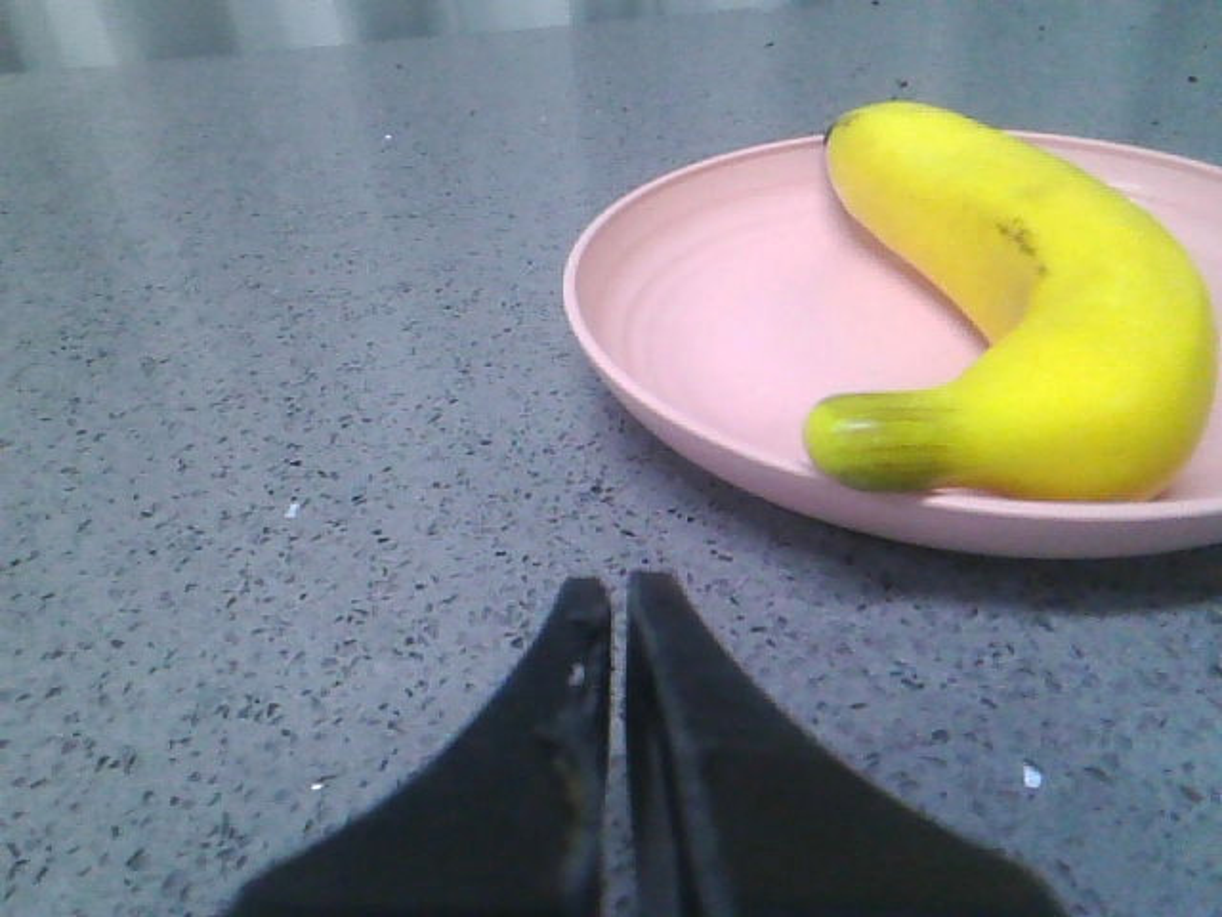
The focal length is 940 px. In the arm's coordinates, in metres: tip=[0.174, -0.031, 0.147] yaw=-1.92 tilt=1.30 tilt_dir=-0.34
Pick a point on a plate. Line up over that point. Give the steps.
Plate: pixel (728, 297)
Spot straight below the gripper: (606, 874)
Offset right in the image ~ 0.038 m
Offset up in the image ~ 0.178 m
Image right, in the arm's axes = (cos(yaw), sin(yaw)) = (cos(-1.92), sin(-1.92)) = (-0.342, -0.940)
Image up, in the arm's axes = (-sin(yaw), cos(yaw)) = (0.940, -0.342)
Move = offset right * image right + offset up * image up = 0.038 * (-0.342, -0.940) + 0.178 * (0.940, -0.342) = (0.154, -0.097) m
Goal = tip + move = (0.174, -0.031) + (0.154, -0.097) = (0.328, -0.128) m
Length of the move = sqrt(0.154**2 + (-0.097)**2) = 0.182 m
Lined up to begin with (within 0.02 m)? 0.182 >= 0.02, so no
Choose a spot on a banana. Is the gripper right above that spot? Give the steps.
Banana: pixel (1083, 402)
Spot straight below the gripper: (606, 874)
Offset right in the image ~ 0.088 m
Offset up in the image ~ 0.068 m
Image right, in the arm's axes = (cos(yaw), sin(yaw)) = (cos(-1.92), sin(-1.92)) = (-0.342, -0.940)
Image up, in the arm's axes = (-sin(yaw), cos(yaw)) = (0.940, -0.342)
Move = offset right * image right + offset up * image up = 0.088 * (-0.342, -0.940) + 0.068 * (0.940, -0.342) = (0.034, -0.106) m
Goal = tip + move = (0.174, -0.031) + (0.034, -0.106) = (0.208, -0.137) m
Length of the move = sqrt(0.034**2 + (-0.106)**2) = 0.111 m
Lined up (within 0.02 m)? 0.111 >= 0.02, so no
